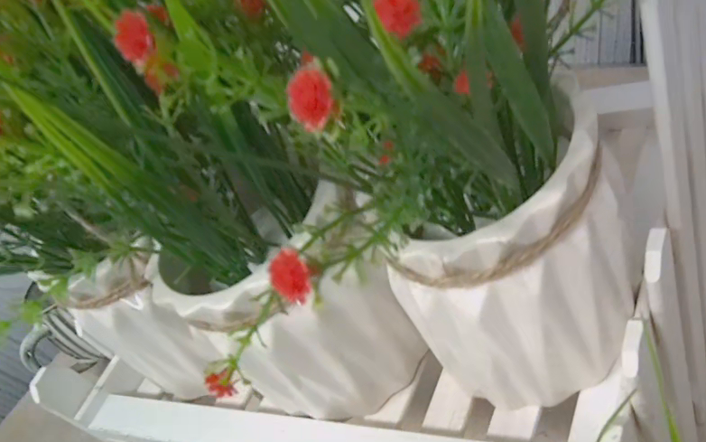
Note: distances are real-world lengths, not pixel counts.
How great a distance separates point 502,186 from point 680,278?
10.9cm

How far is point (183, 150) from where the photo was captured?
195mm

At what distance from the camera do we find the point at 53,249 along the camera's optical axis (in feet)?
0.86

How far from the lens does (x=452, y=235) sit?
181 mm

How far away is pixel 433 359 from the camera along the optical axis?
0.25 meters

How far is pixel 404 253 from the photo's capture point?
7.22 inches

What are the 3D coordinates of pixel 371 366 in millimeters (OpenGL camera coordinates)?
(7, -52, -234)

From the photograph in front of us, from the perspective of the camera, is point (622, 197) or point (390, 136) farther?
point (622, 197)

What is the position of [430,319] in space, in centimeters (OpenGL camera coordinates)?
(2.5, -3.0, -19.6)

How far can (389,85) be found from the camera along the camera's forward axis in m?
0.15

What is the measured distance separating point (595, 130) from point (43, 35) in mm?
153

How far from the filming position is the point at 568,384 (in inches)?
7.67

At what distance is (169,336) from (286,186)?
11.0 centimetres

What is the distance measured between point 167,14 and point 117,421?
0.721 feet

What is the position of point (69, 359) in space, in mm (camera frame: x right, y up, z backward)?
(-141, -70, -349)

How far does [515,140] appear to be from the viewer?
170mm

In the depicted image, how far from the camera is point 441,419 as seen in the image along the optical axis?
22.8 centimetres

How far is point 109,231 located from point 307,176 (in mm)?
86

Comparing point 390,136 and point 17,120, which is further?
point 17,120

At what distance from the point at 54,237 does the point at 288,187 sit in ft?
0.33
